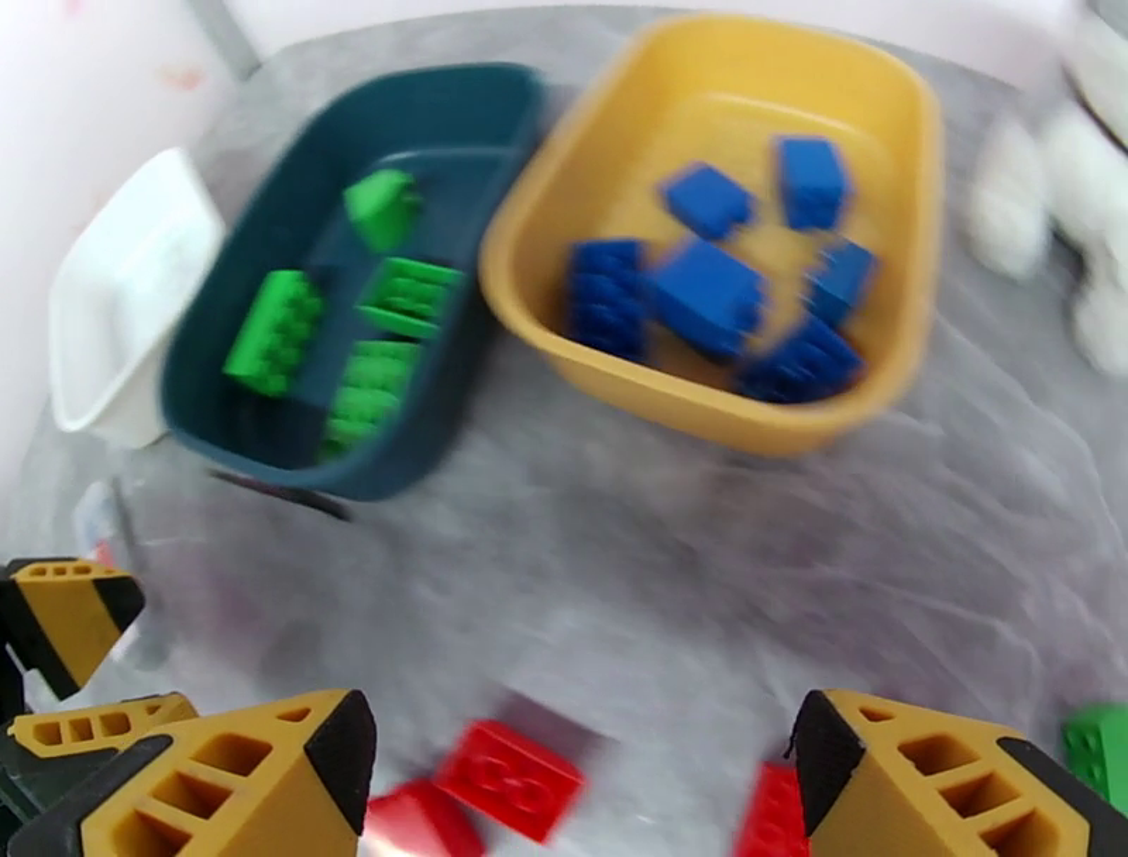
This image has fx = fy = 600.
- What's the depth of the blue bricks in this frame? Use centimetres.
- 22.9 cm
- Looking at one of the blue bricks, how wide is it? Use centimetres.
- 4.7 cm
